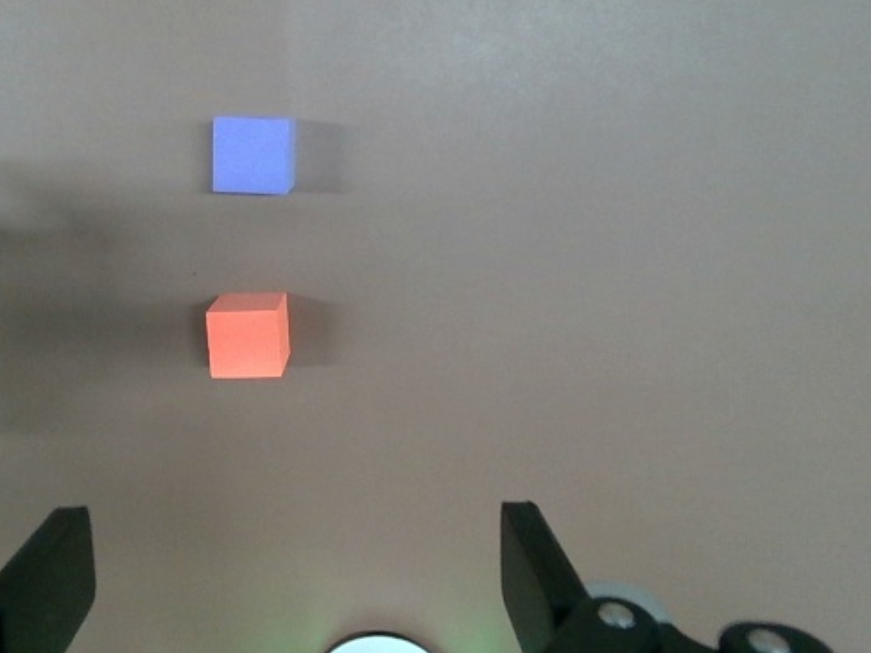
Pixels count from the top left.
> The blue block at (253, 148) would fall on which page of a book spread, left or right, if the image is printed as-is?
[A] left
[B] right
[A]
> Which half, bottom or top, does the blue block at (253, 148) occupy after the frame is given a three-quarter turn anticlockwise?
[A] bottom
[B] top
[B]
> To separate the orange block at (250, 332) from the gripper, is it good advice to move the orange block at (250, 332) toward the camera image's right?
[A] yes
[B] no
[B]
